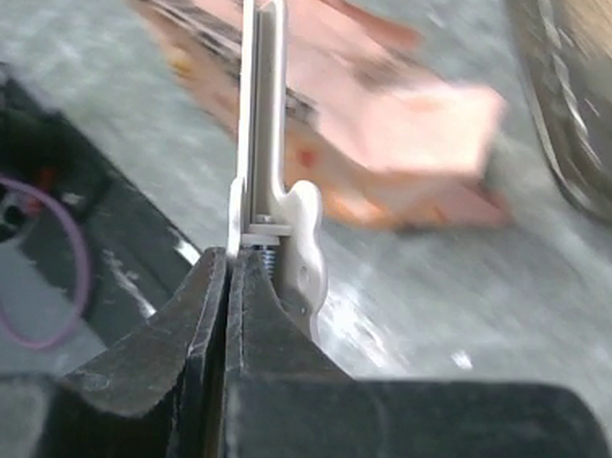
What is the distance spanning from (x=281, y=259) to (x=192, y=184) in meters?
0.393

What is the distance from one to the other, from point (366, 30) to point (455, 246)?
15.8 cm

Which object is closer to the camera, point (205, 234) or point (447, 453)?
point (447, 453)

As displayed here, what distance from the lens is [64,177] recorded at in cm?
59.2

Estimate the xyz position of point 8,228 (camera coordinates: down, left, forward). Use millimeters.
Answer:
(0, 295, 612)

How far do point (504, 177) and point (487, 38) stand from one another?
0.102m

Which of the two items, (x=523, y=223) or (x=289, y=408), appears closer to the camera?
(x=289, y=408)

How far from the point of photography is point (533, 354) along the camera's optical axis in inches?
16.35

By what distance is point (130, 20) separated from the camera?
0.598 m

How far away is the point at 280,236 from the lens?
15.9 centimetres

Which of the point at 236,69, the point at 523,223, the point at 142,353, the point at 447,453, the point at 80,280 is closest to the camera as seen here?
the point at 447,453

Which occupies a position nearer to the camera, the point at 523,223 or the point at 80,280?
the point at 523,223

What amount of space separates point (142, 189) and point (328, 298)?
20.2 cm

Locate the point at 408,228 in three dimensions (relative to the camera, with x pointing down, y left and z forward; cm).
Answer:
(-0.1, -7.1, 45.9)

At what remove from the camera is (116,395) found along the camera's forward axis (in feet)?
0.219

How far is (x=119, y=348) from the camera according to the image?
88mm

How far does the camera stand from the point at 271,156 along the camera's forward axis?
0.166 meters

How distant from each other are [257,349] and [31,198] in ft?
1.900

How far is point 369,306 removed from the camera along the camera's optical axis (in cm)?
46.2

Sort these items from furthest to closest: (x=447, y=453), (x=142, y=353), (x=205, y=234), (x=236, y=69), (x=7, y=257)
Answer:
(x=7, y=257) > (x=205, y=234) > (x=236, y=69) > (x=142, y=353) > (x=447, y=453)

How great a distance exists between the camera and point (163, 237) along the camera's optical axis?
54.1 centimetres

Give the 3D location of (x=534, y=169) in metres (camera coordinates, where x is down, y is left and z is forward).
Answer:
(-0.040, -0.150, 0.430)

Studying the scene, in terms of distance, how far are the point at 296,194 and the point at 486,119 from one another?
16.2 centimetres
